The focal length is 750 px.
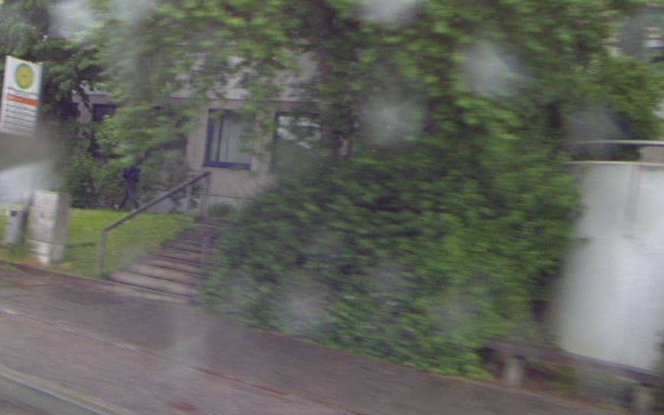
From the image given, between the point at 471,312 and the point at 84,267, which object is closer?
the point at 471,312

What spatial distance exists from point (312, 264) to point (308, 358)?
157 cm

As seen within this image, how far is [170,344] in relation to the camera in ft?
26.3

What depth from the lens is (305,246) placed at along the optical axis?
32.3 feet

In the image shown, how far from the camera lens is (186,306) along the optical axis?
10485mm

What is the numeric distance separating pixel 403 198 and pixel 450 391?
7.33ft

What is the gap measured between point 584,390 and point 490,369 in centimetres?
101

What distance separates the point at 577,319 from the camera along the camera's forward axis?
32.8ft

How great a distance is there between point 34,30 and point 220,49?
551 inches

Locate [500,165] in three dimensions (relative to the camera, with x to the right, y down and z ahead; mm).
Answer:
(1882, -460, 9126)

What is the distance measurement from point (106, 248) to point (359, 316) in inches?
223

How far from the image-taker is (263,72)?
8482mm

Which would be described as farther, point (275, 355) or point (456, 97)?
point (456, 97)

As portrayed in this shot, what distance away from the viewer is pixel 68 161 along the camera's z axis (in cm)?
2132

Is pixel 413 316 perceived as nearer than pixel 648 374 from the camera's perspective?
No

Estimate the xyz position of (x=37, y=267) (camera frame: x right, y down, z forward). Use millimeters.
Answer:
(-4995, 968, 12182)

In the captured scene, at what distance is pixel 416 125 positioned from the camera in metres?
8.99

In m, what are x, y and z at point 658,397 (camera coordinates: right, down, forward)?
(3.36, 1.93, 8.57)

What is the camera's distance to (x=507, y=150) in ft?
29.5

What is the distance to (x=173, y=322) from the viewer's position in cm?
931

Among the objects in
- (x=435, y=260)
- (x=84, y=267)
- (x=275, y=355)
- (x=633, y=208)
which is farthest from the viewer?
(x=84, y=267)

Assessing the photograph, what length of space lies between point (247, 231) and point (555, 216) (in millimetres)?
3978

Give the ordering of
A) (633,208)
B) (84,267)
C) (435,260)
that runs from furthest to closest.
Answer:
(84,267)
(633,208)
(435,260)
